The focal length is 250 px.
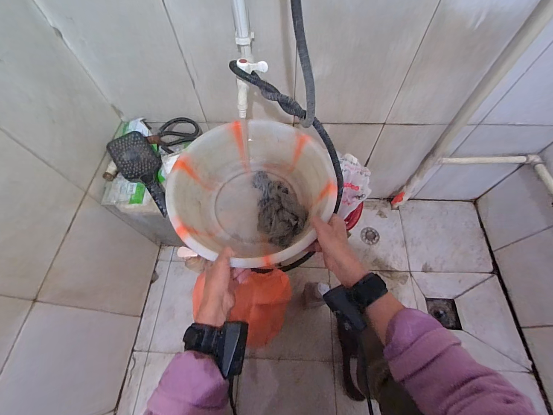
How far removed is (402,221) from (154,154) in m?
0.873

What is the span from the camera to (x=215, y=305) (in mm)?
382

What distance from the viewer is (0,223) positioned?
415 mm

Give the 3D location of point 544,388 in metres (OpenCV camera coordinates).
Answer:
(0.738, 0.499, 0.686)

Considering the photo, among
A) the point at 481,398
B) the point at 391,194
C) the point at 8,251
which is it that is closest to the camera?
the point at 481,398

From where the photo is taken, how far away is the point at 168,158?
0.671m

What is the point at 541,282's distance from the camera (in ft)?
2.402

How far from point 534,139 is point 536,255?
336mm

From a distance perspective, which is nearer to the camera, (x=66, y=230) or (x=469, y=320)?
(x=66, y=230)

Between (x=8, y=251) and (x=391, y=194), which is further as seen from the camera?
(x=391, y=194)

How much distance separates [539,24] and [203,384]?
2.531 ft

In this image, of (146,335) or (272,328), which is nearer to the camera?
(272,328)

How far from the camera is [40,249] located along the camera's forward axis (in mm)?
485

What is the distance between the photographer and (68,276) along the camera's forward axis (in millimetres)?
553

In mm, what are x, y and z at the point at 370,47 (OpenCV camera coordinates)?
(192, -326, 509)

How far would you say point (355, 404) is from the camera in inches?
27.27

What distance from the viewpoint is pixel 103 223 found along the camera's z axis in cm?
64.2

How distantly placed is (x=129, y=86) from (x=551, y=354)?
4.308ft

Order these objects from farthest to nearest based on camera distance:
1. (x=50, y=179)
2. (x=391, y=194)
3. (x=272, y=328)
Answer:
1. (x=391, y=194)
2. (x=272, y=328)
3. (x=50, y=179)

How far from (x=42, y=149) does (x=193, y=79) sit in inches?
13.21

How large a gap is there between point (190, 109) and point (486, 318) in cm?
107.9

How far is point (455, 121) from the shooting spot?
64.5cm

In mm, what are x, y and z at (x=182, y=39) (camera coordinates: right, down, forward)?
(-192, -343, 508)
